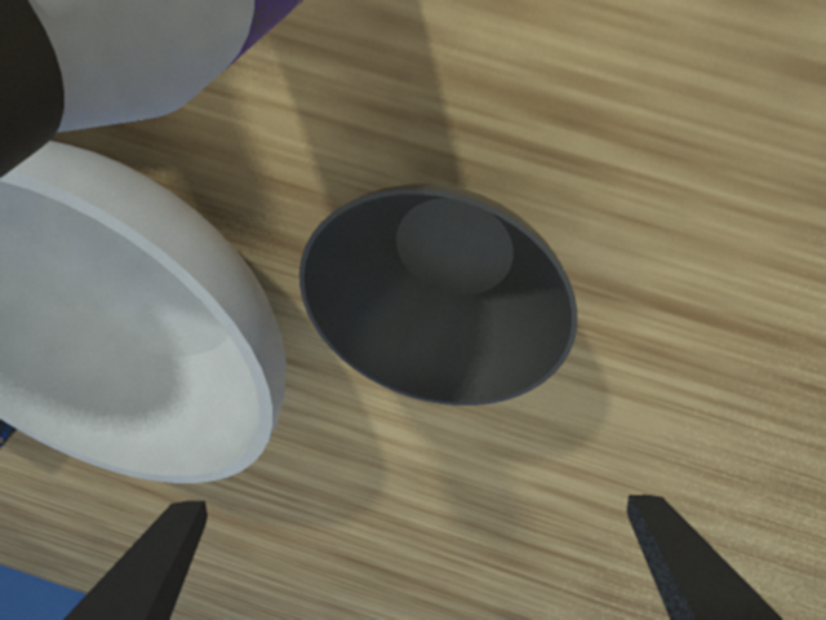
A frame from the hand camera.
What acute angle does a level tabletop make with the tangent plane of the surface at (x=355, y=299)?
56°
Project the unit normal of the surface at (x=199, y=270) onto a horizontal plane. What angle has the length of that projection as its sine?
89°
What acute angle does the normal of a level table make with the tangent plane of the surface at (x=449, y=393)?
19°
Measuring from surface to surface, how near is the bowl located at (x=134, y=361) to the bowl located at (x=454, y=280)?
1.5 cm
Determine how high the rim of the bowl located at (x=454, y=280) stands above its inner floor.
3.1 cm
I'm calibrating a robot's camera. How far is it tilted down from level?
46°
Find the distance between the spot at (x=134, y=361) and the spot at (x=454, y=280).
15.8 cm
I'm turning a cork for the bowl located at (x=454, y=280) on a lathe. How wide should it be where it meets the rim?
8.1 cm
